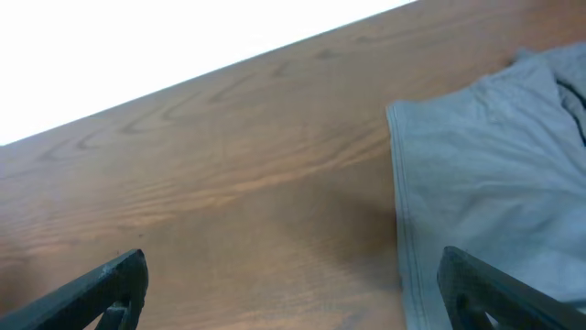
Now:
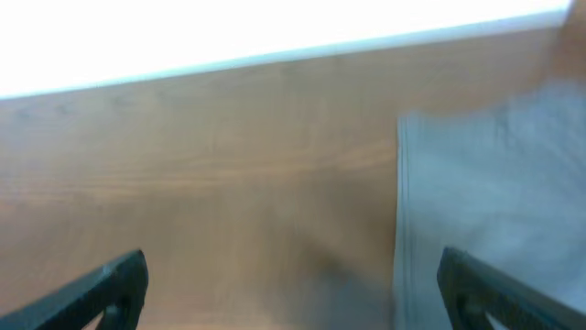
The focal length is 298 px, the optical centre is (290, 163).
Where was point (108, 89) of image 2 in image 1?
[118, 113]
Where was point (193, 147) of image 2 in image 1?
[206, 162]
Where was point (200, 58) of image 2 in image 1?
[194, 67]
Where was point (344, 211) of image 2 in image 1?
[347, 206]
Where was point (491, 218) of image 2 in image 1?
[476, 197]
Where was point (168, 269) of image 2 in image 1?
[208, 278]
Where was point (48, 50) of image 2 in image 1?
[56, 87]
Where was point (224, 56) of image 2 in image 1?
[217, 61]
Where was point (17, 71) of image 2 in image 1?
[34, 110]
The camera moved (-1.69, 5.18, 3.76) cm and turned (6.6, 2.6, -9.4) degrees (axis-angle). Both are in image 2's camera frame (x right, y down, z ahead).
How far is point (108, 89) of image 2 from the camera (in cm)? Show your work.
Same point in image 1: (118, 113)
Lens distortion: small
With the camera's turn undone = (118, 113) rotated by (-6.6, -2.6, 9.4) degrees = (111, 118)
Parallax in y = 118 − 89 = 29 px
Pixels from centre = 118 − 163 = -45 px
Depth = (focal length × move down − pixels from centre × move ahead) ÷ parallax = (298 × 5.18 − (-45) × 3.76) ÷ 29 = (1543.64 − (-169.2)) ÷ 29 = 1712.84 ÷ 29 = 59.1 cm
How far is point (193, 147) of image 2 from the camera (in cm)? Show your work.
Same point in image 1: (206, 162)
Lens distortion: small
With the camera's turn undone = (206, 162) rotated by (-6.6, -2.6, 9.4) degrees = (189, 181)
Parallax in y = 181 − 147 = 34 px
Pixels from centre = 181 − 163 = 18 px
Depth = (focal length × move down − pixels from centre × move ahead) ÷ parallax = (298 × 5.18 − 18 × 3.76) ÷ 34 = (1543.64 − 67.68) ÷ 34 = 1475.96 ÷ 34 = 43.4 cm
